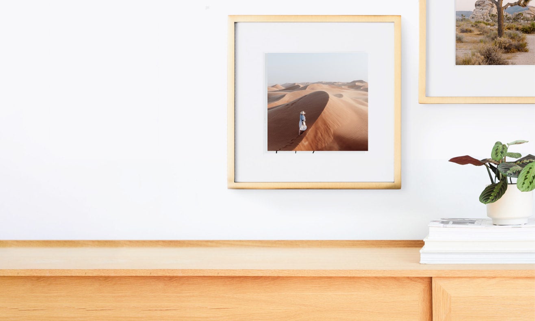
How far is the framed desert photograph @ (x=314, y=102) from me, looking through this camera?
4.5 feet
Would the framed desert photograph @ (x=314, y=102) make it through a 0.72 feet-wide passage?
No
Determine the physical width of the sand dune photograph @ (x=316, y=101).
0.8 feet
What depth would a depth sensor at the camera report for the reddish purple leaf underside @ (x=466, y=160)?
4.0 feet
